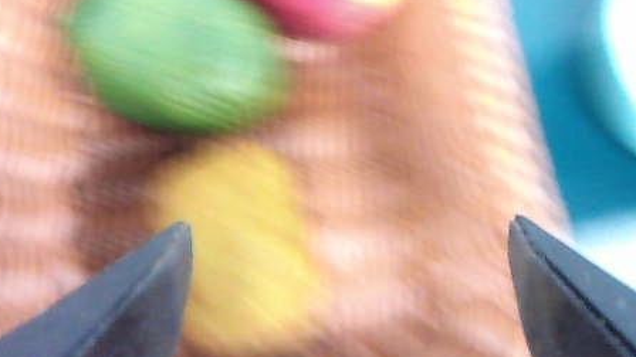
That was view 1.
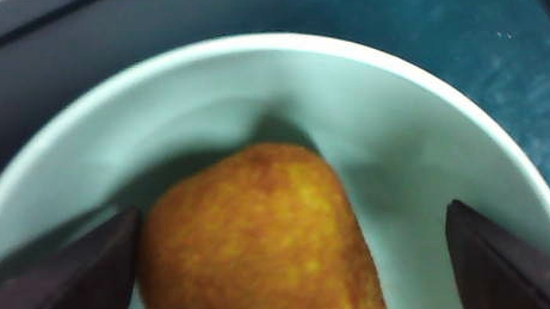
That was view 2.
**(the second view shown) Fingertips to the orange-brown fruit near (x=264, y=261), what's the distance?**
roughly 0.020 meters

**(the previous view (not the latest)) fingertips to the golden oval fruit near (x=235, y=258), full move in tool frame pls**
left: 0.039 meters, then down: 0.056 meters, then forward: 0.071 meters

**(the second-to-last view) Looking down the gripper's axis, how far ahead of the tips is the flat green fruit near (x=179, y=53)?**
roughly 0.109 meters

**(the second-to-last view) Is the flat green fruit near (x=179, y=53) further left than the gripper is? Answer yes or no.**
yes

